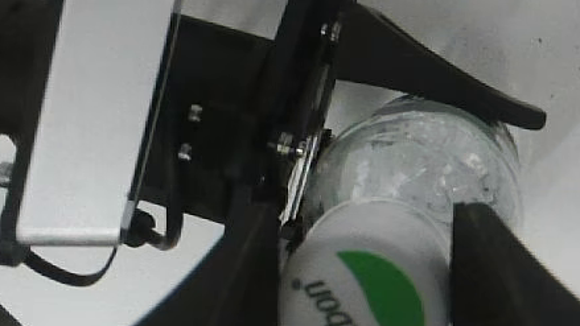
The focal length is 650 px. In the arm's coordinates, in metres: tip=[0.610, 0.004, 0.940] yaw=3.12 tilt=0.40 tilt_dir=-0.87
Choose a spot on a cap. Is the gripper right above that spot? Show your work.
Cap: pixel (365, 318)
Spot straight below the gripper: (368, 253)
Offset right in the picture ≈ 0.004 m
Offset up in the picture ≈ -0.005 m
Picture right, in the arm's axes = (cos(yaw), sin(yaw)) = (cos(3.12), sin(3.12)) = (-1.000, 0.022)
Picture up, in the arm's axes = (-sin(yaw), cos(yaw)) = (-0.022, -1.000)
Move = offset right × picture right + offset up × picture up = 0.004 × (-1.000, 0.022) + (-0.005) × (-0.022, -1.000) = (-0.004, 0.005) m
New position = tip + move = (0.610, 0.004) + (-0.004, 0.005) = (0.606, 0.009) m
Length of the move = √((-0.004)² + 0.005²) = 0.006 m
Lined up (within 0.02 m)? 0.006 < 0.02, so yes
